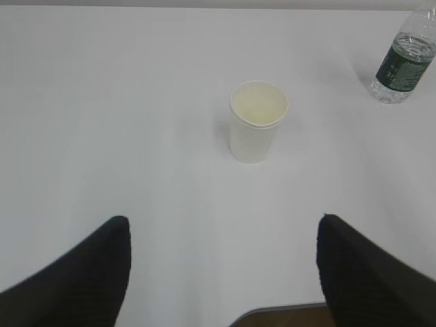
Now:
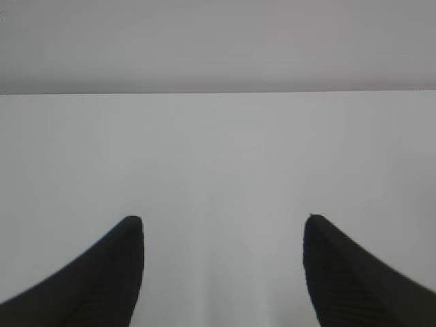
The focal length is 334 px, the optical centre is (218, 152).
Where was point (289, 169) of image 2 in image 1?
[230, 52]
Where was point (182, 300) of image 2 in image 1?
[157, 115]
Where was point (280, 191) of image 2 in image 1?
[222, 64]
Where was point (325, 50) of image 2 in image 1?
out of view
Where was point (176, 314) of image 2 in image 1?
[154, 121]
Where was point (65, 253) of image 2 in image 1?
[77, 94]
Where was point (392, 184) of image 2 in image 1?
[297, 60]
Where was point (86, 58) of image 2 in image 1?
out of view
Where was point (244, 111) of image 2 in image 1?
[199, 18]
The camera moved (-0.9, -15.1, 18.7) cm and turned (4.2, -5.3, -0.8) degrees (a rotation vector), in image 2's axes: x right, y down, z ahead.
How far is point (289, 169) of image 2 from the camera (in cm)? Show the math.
Same point in image 1: (230, 52)
Lens distortion: small
Without the rotation = (230, 52) rotated by (-4.2, 5.3, 0.8) degrees = (262, 78)
Parallax in y = 78 - 169 = -91 px
Pixels from centre = 78 - 152 = -74 px
Depth = (focal length * move down - pixels from centre * move ahead) / parallax = (334 * (-15.1) - (-74) * 18.7) / (-91) = (-5043.4 - (-1383.8)) / (-91) = -3659.6 / (-91) = 40.2 cm
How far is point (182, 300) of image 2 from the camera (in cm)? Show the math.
Same point in image 1: (157, 115)
Lens distortion: small
Without the rotation = (157, 115) rotated by (-4.2, 5.3, 0.8) degrees = (189, 139)
Parallax in y = 139 - 300 = -161 px
Pixels from centre = 139 - 152 = -13 px
Depth = (focal length * move down - pixels from centre * move ahead) / parallax = (334 * (-15.1) - (-13) * 18.7) / (-161) = (-5043.4 - (-243.1)) / (-161) = -4800.3 / (-161) = 29.8 cm
